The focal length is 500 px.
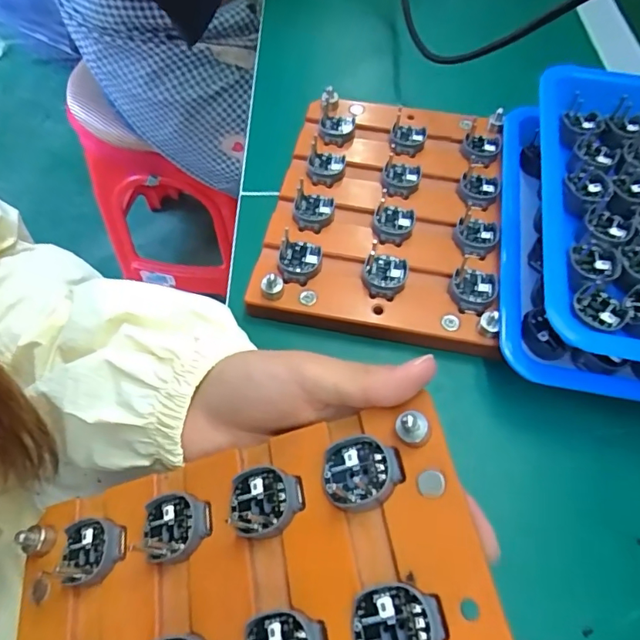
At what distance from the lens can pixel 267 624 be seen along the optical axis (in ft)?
0.572

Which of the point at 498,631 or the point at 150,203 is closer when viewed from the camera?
the point at 498,631

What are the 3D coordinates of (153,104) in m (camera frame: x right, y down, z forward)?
(-0.216, -0.280, 0.650)

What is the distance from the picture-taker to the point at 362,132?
0.357m

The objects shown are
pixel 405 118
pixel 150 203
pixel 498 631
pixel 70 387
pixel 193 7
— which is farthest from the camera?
pixel 150 203

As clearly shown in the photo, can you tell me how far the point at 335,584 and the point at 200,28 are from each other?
0.494 metres

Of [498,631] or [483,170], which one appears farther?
[483,170]

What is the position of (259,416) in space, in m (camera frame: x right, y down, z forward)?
(-0.025, 0.040, 0.210)

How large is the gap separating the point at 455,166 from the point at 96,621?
12.39 inches

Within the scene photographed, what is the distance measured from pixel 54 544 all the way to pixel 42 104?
154.1cm

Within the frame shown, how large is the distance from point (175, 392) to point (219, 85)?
0.535 meters

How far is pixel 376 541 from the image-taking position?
0.181 meters

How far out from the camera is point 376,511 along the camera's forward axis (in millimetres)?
185

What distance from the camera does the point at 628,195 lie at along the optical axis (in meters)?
0.286

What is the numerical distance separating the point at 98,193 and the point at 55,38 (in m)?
0.799

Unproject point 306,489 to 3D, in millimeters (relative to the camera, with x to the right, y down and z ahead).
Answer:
(-5, 66, 195)

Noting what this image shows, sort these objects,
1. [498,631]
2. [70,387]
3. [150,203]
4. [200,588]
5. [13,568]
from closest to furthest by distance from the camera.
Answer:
1. [498,631]
2. [200,588]
3. [70,387]
4. [13,568]
5. [150,203]

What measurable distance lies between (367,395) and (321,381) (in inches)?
0.76

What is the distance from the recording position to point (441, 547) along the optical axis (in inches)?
6.76

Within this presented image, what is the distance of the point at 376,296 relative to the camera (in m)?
0.282

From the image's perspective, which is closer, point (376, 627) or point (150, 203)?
point (376, 627)

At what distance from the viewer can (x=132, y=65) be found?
2.023 ft

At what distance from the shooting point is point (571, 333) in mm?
231
